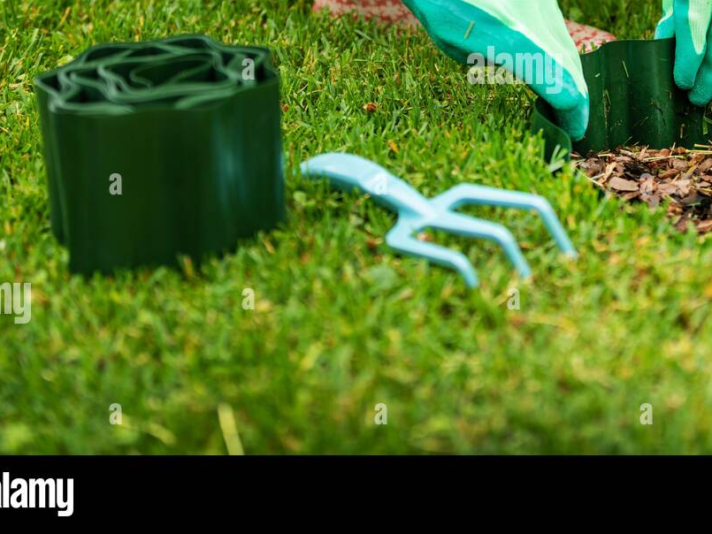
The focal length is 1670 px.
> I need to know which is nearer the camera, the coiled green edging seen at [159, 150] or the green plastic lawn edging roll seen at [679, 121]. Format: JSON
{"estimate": "coiled green edging"}
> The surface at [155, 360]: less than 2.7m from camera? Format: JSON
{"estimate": true}
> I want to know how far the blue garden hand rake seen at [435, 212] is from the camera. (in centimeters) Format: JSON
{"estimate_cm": 117.2}
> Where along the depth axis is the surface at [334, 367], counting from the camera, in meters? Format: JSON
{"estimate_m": 1.056}
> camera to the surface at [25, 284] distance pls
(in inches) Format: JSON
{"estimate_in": 45.1}
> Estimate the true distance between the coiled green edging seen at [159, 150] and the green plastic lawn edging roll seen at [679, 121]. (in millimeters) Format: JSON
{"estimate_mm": 468}
